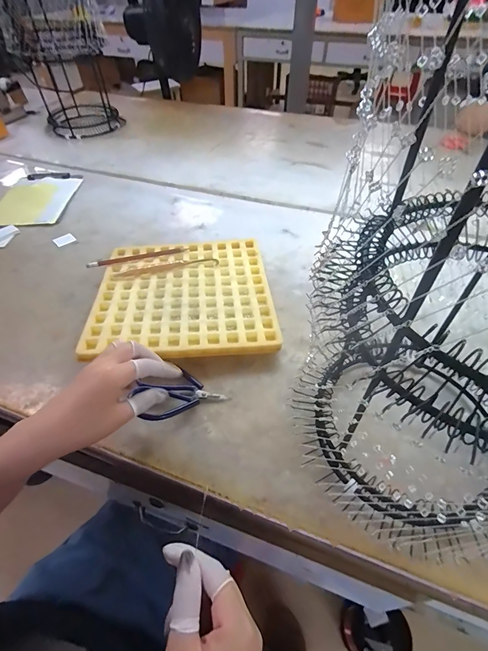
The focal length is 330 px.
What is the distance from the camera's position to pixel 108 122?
901mm

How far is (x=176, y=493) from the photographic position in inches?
13.82

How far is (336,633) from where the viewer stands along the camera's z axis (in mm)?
768

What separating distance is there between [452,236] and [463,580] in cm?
30.4

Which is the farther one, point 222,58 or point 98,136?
point 222,58

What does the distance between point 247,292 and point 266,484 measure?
26.8 cm

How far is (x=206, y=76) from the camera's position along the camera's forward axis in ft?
7.38

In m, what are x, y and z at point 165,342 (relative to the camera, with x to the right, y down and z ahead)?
(-0.101, 0.022, 0.426)

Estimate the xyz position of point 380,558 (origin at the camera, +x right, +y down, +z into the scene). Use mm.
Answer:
(122, 208, 295)

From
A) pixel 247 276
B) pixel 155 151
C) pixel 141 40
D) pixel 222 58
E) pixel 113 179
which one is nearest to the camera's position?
pixel 247 276

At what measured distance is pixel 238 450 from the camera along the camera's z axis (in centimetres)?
37.1

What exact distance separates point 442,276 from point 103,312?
44.5 centimetres

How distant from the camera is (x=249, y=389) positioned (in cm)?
41.1

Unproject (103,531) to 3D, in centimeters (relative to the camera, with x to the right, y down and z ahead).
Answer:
(-20.3, 29.7, 47.7)

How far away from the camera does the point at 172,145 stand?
872 millimetres

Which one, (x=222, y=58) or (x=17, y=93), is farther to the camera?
(x=222, y=58)

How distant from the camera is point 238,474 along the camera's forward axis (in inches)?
14.15

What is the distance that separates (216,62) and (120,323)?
2.40m

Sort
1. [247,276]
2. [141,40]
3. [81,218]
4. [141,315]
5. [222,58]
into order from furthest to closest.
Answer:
[222,58], [141,40], [81,218], [247,276], [141,315]

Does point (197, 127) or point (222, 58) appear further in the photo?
point (222, 58)

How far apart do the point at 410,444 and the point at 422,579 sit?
120 millimetres

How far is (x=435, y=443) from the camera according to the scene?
36.1 cm

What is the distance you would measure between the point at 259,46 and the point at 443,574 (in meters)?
2.73
